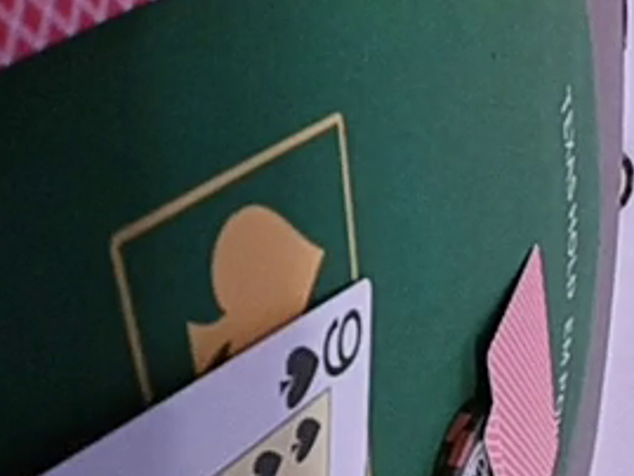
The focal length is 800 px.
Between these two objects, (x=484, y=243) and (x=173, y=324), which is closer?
(x=173, y=324)

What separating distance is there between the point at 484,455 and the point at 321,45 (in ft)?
0.431

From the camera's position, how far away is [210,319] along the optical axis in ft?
0.357

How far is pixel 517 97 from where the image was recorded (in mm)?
217

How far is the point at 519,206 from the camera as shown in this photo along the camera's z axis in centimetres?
22.9

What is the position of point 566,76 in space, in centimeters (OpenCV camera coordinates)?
(8.6, -5.6, 26.4)

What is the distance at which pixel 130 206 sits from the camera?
9.2cm

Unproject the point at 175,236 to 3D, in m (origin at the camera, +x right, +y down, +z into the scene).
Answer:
(-0.018, 0.000, 0.100)

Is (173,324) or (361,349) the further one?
(361,349)

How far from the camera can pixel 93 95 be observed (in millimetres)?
85

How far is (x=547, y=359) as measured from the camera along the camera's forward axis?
26.6 cm

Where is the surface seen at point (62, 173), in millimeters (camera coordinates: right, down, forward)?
(-27, -7, 82)

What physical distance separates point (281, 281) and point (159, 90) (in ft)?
0.133

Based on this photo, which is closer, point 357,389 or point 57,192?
point 57,192

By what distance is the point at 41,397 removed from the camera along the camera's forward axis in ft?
0.272

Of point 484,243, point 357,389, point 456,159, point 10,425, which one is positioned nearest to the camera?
point 10,425

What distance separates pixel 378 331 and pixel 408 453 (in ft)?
0.134

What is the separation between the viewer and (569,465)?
394 mm

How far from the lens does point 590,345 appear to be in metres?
0.372

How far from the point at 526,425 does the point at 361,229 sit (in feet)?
0.414

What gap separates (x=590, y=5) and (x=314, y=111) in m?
0.220

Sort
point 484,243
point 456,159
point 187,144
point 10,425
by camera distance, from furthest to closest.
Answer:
point 484,243 > point 456,159 > point 187,144 > point 10,425

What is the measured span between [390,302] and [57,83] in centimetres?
9.3
